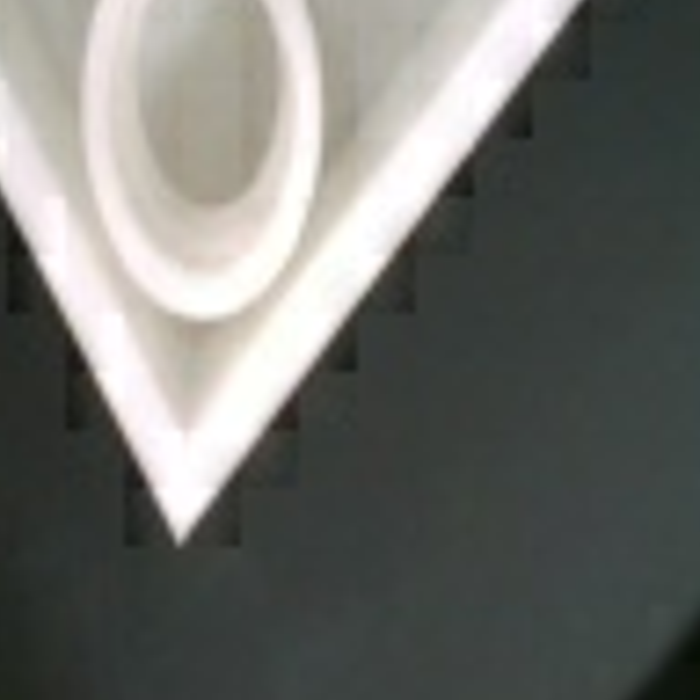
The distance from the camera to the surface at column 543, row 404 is 20.9 cm.
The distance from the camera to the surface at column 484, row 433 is 20.9 cm.
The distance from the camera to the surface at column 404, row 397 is 20.7 cm.
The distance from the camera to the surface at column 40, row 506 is 20.4 cm.
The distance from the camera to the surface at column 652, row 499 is 21.4 cm.
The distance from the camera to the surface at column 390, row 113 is 18.7 cm.
